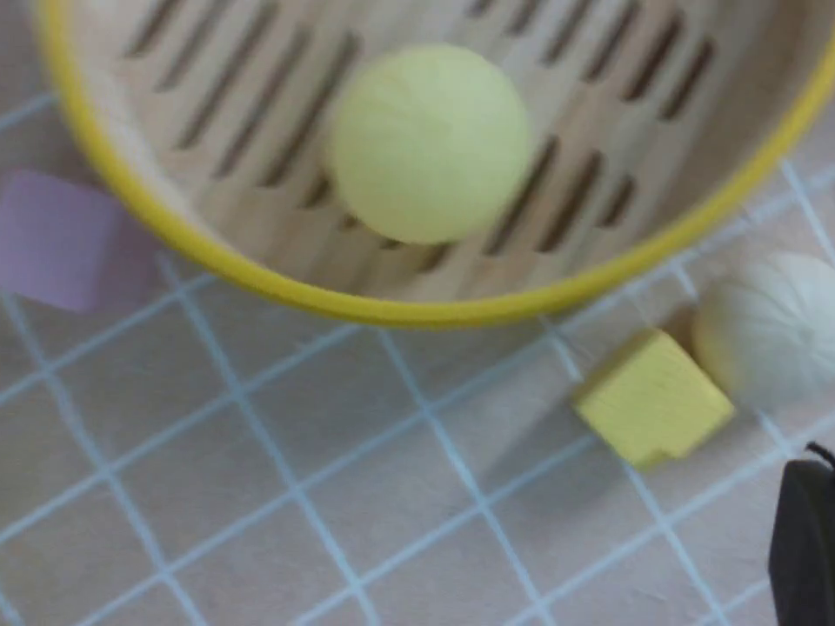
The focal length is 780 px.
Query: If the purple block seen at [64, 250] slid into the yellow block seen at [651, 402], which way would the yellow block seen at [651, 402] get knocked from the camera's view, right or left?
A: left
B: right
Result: B
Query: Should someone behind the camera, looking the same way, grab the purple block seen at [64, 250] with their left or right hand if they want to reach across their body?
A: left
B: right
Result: B
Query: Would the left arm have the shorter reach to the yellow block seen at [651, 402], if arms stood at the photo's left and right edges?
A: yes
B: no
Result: B
